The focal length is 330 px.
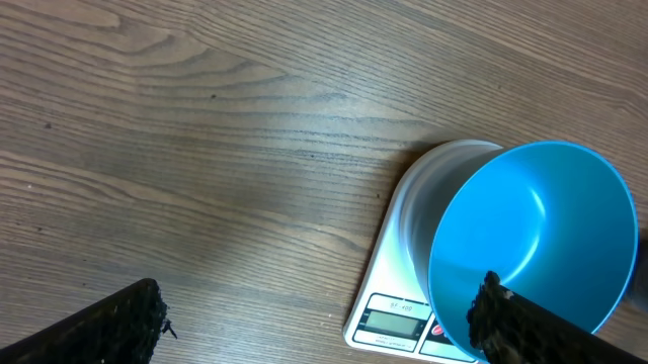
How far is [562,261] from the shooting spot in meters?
0.282

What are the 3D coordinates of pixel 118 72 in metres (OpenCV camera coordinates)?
(-0.160, -0.086, 0.254)

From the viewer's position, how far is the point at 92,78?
0.823ft

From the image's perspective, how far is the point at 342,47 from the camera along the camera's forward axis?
284 millimetres

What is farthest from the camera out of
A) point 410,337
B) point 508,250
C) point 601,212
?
point 410,337

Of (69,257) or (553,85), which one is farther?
(553,85)

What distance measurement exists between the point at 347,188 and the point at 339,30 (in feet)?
0.452

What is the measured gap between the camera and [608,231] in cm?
25.2

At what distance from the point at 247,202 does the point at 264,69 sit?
114mm

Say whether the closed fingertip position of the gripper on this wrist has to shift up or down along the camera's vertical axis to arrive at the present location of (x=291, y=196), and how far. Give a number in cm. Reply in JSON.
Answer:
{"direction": "up", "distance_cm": 2.1}

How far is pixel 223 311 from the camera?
0.296 meters

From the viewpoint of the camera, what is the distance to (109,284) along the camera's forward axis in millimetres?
274

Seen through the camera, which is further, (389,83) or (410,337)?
(410,337)

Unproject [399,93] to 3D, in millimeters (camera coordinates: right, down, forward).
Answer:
(68, -81, 299)

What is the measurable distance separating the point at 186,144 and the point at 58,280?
0.503ft

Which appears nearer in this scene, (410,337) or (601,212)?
(601,212)

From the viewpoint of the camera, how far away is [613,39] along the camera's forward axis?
334mm

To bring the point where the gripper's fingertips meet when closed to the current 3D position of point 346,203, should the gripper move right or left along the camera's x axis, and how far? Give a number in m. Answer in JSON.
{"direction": "right", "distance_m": 0.021}

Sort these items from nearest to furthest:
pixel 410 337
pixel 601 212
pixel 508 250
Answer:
pixel 601 212, pixel 508 250, pixel 410 337

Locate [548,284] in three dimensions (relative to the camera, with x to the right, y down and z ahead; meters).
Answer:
(0.195, 0.089, 0.284)

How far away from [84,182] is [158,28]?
135 mm

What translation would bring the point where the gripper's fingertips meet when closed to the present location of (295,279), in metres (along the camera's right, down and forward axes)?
(-0.026, 0.056, 0.209)

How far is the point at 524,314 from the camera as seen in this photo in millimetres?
76

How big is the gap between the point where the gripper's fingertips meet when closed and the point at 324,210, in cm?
20.6

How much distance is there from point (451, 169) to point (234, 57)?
19.5cm

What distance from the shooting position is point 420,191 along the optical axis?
0.270 metres

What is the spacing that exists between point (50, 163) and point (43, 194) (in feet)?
0.084
